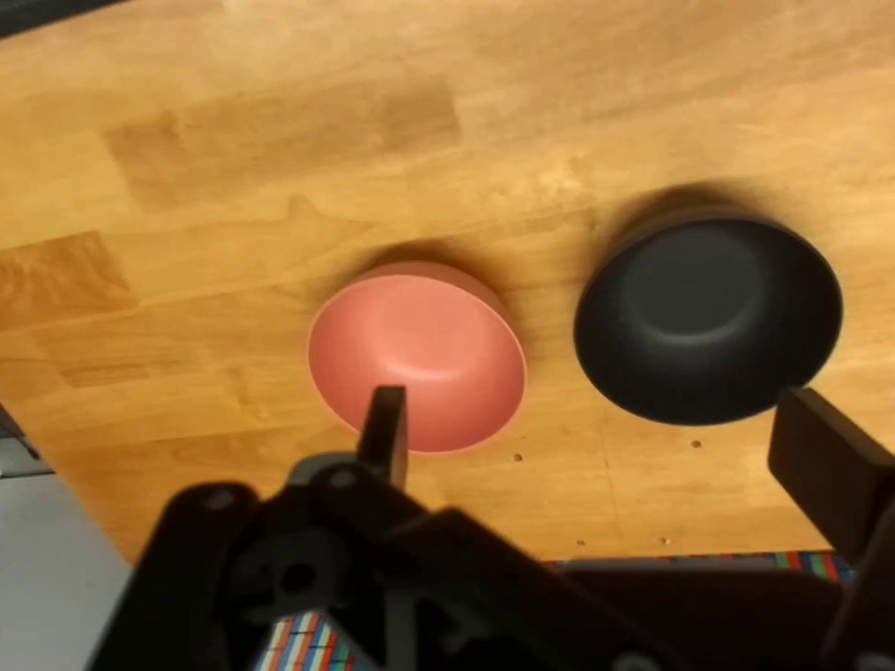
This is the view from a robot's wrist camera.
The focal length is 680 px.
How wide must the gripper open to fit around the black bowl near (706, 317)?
Around 174 mm

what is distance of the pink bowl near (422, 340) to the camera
Around 576 mm

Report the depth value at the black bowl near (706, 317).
Around 523 mm

